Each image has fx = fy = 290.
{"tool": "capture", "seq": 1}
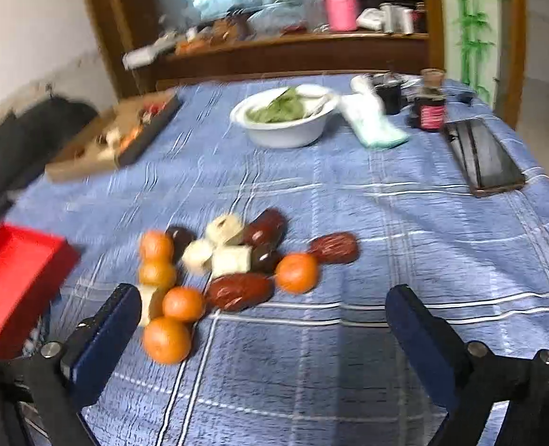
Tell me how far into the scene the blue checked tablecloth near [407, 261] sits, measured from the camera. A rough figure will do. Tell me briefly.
I'd say 22cm.

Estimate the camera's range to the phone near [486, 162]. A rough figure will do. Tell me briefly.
Looks like 27cm.

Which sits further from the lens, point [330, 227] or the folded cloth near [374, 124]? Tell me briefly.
I'd go with the folded cloth near [374, 124].

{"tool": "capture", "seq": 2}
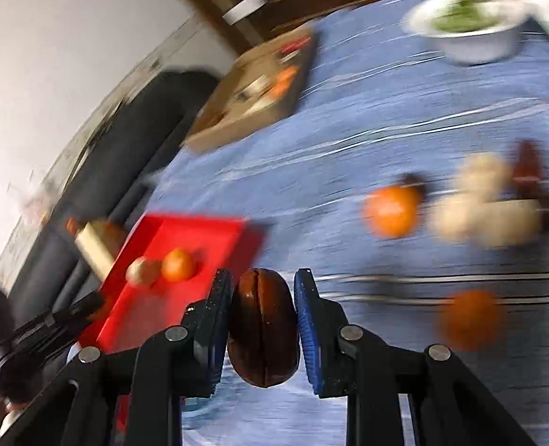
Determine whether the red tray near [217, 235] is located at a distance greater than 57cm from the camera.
no

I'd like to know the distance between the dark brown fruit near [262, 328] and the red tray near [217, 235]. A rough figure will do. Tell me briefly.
I get 23cm.

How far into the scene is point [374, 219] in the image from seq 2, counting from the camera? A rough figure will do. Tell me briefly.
Estimated at 19cm.

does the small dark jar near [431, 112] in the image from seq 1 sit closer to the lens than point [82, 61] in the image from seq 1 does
yes

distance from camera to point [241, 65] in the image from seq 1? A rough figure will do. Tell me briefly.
About 81cm from the camera.

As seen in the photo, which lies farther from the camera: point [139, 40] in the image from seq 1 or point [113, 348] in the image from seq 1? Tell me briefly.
point [139, 40] in the image from seq 1

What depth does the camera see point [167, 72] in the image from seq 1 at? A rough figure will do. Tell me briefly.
It's 95cm away.

